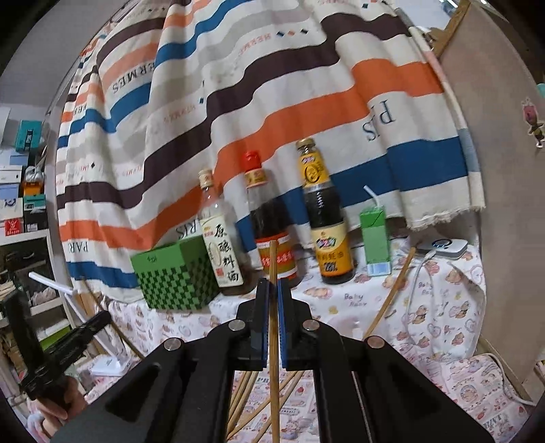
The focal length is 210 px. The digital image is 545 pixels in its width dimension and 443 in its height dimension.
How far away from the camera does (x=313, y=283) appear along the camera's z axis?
1.188 feet

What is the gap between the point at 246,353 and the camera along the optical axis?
0.218 ft

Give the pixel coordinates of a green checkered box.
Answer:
(173, 279)

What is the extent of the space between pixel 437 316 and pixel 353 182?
0.284 m

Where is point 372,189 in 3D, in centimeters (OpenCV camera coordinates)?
(17.6, -7.1, 33.8)

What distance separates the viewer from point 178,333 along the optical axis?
42.1cm

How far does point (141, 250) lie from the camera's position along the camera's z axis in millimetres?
471

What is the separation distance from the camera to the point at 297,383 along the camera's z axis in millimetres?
283

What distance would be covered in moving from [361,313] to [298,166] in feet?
0.875

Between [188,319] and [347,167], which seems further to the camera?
[188,319]

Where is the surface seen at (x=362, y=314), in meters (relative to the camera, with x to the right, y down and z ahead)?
(0.146, 0.138, 0.300)

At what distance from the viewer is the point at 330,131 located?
1.074 ft

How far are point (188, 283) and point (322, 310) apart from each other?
0.805 ft

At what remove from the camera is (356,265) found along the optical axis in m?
0.376

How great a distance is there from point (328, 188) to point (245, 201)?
159 millimetres

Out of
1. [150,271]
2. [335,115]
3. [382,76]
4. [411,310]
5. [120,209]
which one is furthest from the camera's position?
[120,209]

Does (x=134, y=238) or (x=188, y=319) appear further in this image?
(x=134, y=238)

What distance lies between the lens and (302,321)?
0.269 feet
